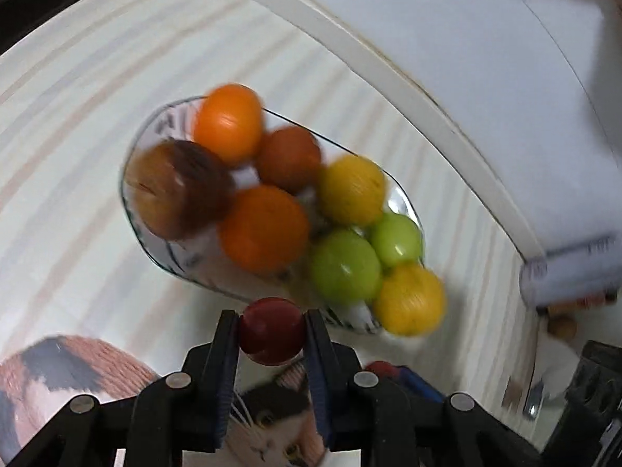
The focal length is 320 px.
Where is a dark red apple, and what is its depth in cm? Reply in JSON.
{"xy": [270, 328], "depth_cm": 11.1}
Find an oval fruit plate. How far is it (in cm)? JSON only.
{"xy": [197, 260], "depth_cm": 22.7}
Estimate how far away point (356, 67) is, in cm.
36.3
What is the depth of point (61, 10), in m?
0.241
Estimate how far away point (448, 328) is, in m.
0.325
